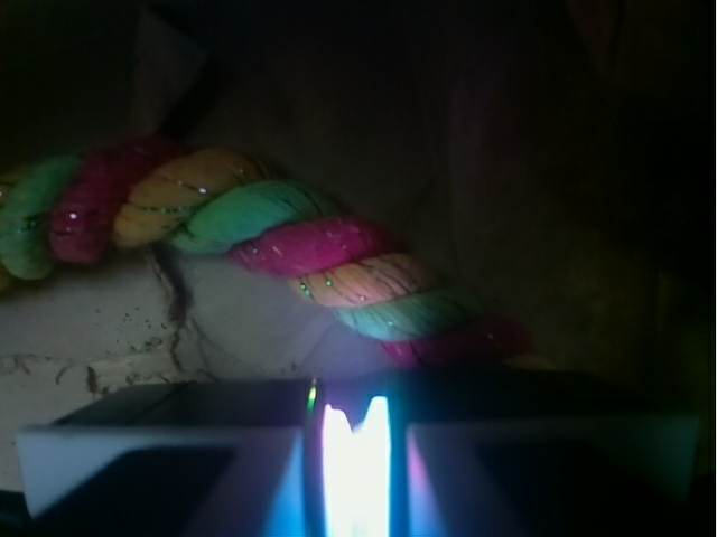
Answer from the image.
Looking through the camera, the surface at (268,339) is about 3.0in away.
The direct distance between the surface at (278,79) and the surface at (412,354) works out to 2.4in.
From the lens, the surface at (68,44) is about 2.7in away.
